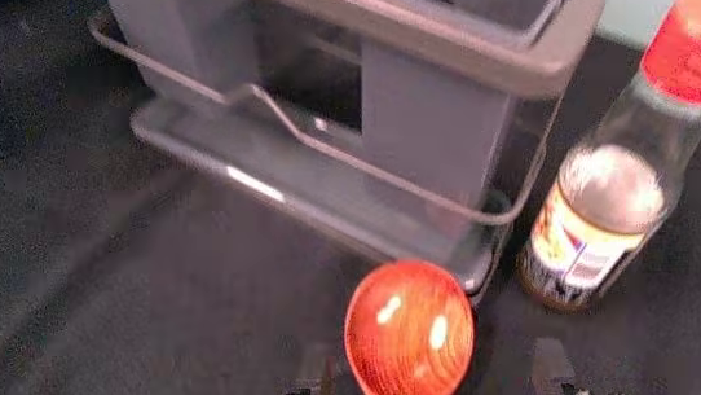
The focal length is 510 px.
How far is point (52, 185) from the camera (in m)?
0.301
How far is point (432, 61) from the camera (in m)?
0.174
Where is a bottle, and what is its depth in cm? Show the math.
Pixel: (618, 185)
Edge pixels: (601, 119), (682, 176)
Size in pixels = √((682 − 601)² + (176 − 119)²) = 99 px
Physical size ≈ 3.7 cm
Depth = focal length × physical size / size in pixels = 510 × 3.7 / 99 = 19.1 cm
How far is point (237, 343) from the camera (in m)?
0.254
